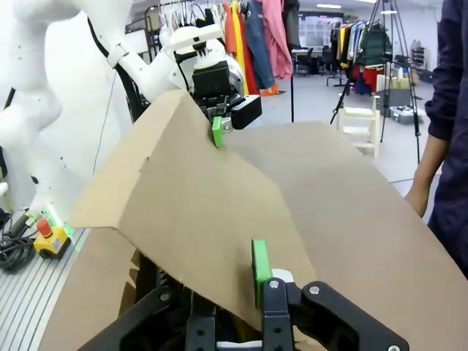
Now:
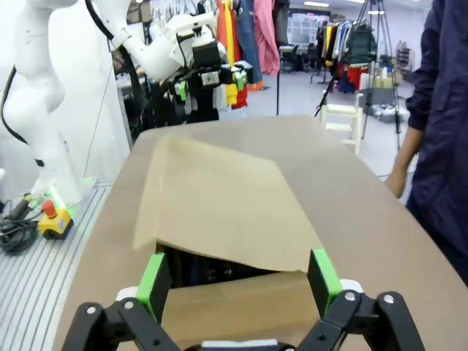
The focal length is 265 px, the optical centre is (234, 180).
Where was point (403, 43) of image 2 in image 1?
[417, 42]
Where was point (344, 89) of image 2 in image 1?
[360, 91]
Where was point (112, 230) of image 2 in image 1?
[96, 258]
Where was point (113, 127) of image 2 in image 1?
[123, 137]
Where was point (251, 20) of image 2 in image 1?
[261, 23]
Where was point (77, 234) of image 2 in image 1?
[73, 253]
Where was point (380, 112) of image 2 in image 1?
[398, 113]
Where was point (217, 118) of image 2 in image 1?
hidden
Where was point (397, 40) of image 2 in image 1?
[411, 39]
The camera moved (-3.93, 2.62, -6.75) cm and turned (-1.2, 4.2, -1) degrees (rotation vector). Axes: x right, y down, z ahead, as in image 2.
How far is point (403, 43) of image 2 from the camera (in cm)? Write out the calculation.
Match in image 1: (417, 42)
Lens distortion: too large to triangulate
Depth ≈ 454.9 cm
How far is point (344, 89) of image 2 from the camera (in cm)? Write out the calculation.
Match in image 1: (360, 91)
Lens distortion: too large to triangulate
Depth ≈ 410.2 cm
